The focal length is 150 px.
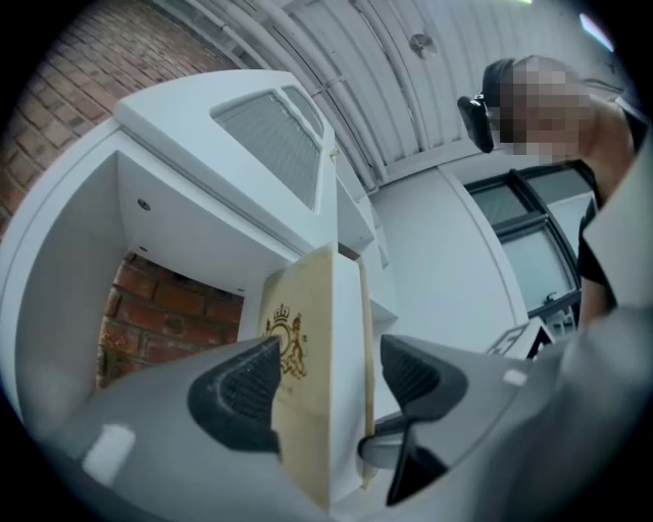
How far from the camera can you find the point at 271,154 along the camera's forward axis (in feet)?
0.595

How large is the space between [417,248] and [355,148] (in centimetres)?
99.7

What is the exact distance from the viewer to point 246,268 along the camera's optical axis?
0.632 feet

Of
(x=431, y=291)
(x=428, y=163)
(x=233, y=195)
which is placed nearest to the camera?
(x=233, y=195)

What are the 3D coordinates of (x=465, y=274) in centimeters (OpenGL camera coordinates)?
(96.0, -10.3, -87.9)

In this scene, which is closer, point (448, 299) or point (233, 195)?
point (233, 195)

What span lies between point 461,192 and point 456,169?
0.483 m

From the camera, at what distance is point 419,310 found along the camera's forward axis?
946mm

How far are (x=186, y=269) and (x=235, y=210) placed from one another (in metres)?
0.186

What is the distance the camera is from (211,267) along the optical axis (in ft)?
0.637

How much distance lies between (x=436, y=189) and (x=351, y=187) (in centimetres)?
111.5

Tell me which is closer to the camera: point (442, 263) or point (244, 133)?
point (244, 133)

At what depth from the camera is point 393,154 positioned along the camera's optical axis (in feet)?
4.932

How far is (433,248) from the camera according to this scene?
1.090m

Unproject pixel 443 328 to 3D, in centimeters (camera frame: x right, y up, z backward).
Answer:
(74.0, -45.0, -82.3)

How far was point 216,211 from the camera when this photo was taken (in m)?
0.109

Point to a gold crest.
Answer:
(298, 331)

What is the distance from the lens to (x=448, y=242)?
1039 millimetres
